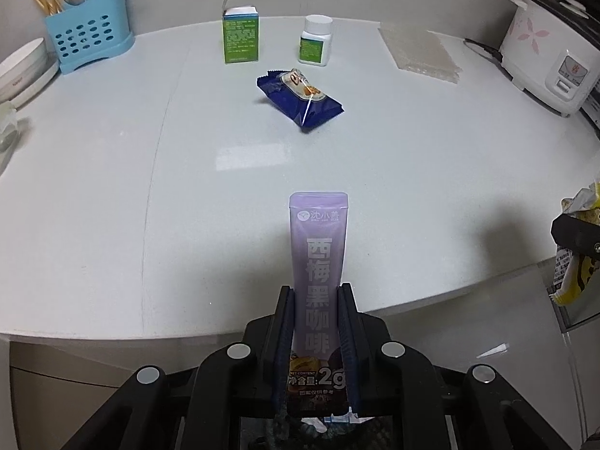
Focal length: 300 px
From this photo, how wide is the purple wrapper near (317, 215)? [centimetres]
Approximately 2.0 cm.

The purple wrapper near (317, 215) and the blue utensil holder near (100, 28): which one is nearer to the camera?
Should be the purple wrapper.

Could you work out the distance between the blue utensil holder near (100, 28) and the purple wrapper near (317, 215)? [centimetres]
approx 52.1 cm

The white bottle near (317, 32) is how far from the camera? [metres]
Roughly 0.323 m.

